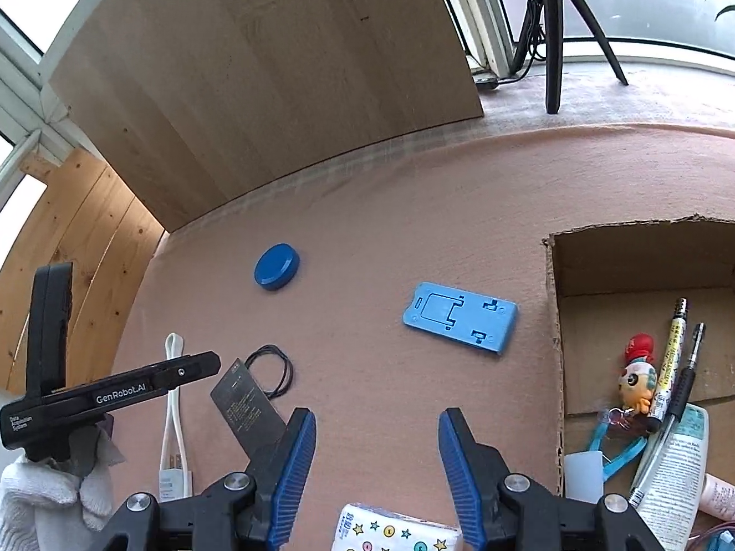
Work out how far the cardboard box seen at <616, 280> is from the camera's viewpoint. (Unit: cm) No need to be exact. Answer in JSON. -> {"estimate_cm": 17}
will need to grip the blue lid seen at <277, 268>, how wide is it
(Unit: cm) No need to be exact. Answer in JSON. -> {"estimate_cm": 5}
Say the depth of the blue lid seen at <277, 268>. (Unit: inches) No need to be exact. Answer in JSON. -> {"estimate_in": 12}
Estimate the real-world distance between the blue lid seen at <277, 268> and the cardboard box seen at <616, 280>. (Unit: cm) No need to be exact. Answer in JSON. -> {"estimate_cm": 28}
